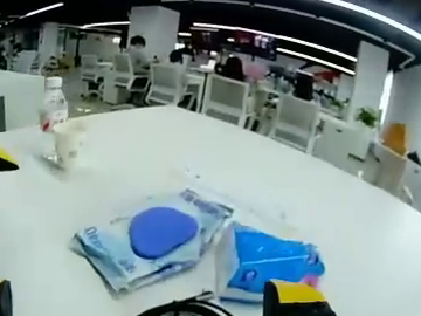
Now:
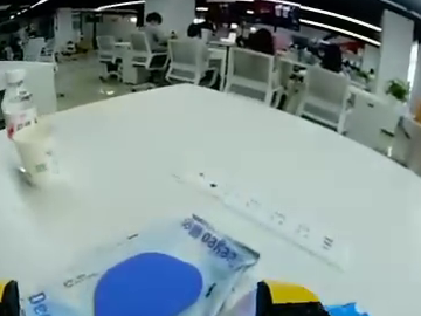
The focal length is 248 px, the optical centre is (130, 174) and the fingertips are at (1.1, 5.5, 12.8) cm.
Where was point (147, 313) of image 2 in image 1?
[165, 240]
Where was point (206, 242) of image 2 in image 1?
[197, 204]
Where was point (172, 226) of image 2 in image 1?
[173, 194]
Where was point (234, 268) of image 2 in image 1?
[217, 218]
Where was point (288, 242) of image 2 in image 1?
[254, 211]
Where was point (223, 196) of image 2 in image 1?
[205, 183]
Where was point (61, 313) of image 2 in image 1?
[108, 239]
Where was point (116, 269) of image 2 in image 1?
[141, 215]
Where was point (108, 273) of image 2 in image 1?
[136, 217]
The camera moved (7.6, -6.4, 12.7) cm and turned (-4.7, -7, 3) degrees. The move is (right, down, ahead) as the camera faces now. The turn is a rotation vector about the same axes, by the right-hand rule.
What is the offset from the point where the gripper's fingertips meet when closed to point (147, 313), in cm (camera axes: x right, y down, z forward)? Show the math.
Same point in image 1: (165, 240)
Lens distortion: too large to triangulate
Estimated depth: about 19.3 cm
Right of the camera: about 1.6 cm
Down from the camera: about 12.2 cm
Offset = (right, down, depth) - fingertips = (1.6, 12.2, 19.3) - (1.1, 5.5, 12.8) = (0.5, 6.7, 6.5) cm
Would closing now pinch that exact spot? no
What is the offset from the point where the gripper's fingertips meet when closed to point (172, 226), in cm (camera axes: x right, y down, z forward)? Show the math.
Same point in image 1: (173, 194)
Lens distortion: small
With the camera's turn undone = (173, 194) rotated by (4.7, 7, -3) degrees = (205, 171)
Parallax in y = 171 - 226 = -55 px
Pixels from centre = 171 - 174 = -3 px
Depth = (focal length * move down - pixels from centre * move ahead) / parallax = (248 * (-6.4) - (-3) * 12.7) / (-55) = (-1587.2 - (-38.1)) / (-55) = -1549.1 / (-55) = 28.2 cm
Right of the camera: about 5.0 cm
Down from the camera: about 6.1 cm
Offset = (right, down, depth) - fingertips = (5.0, 6.1, 28.2) - (1.1, 5.5, 12.8) = (3.9, 0.6, 15.4) cm
Would closing now pinch that exact spot? no
